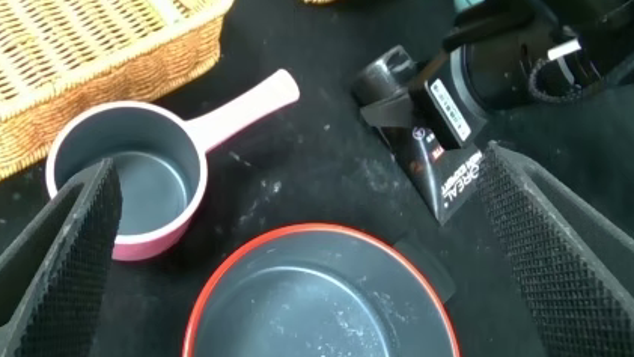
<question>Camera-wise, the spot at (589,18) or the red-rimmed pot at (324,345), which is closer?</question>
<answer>the spot at (589,18)</answer>
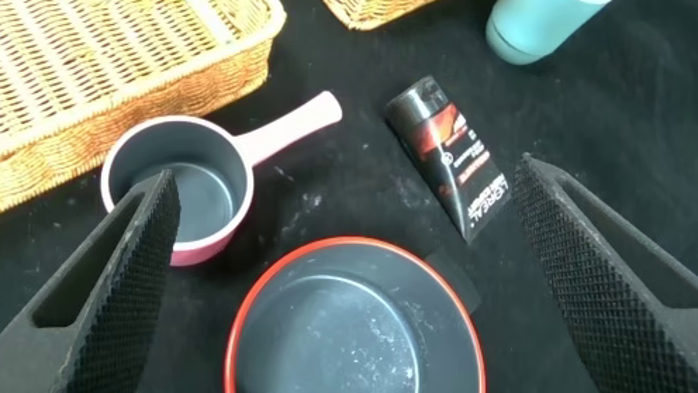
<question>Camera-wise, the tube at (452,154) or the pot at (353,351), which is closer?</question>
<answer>the pot</answer>
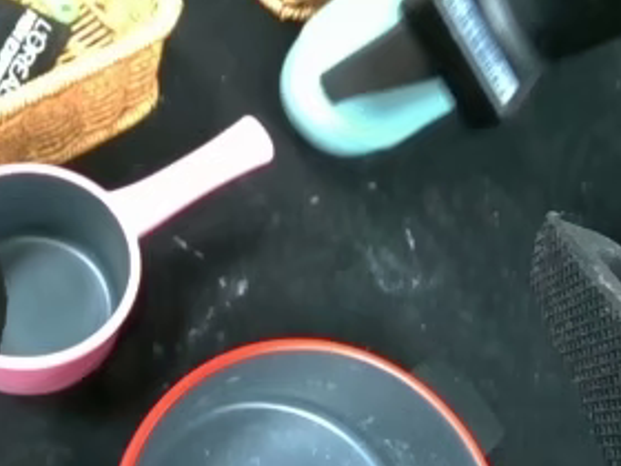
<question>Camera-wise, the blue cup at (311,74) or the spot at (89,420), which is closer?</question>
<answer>the spot at (89,420)</answer>
